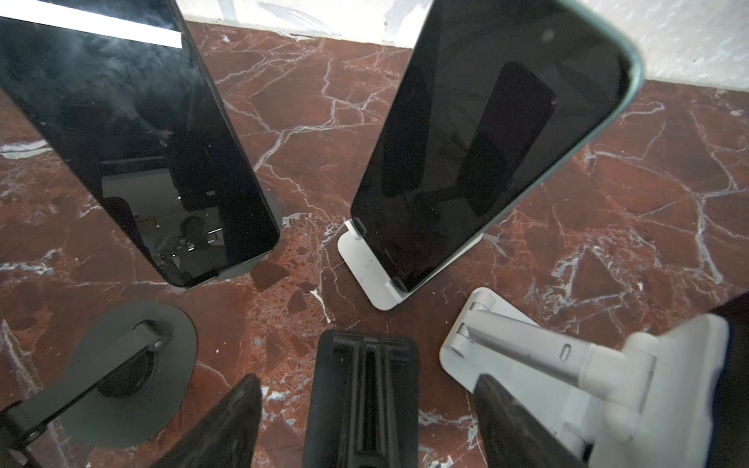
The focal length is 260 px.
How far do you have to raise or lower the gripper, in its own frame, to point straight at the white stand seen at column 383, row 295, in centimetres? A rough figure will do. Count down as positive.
4
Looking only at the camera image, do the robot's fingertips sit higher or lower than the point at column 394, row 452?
Higher
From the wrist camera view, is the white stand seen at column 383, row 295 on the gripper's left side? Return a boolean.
False
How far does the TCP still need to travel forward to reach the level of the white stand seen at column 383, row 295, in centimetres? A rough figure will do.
9
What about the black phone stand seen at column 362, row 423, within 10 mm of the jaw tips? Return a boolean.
False
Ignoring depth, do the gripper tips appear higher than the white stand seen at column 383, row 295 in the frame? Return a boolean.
False
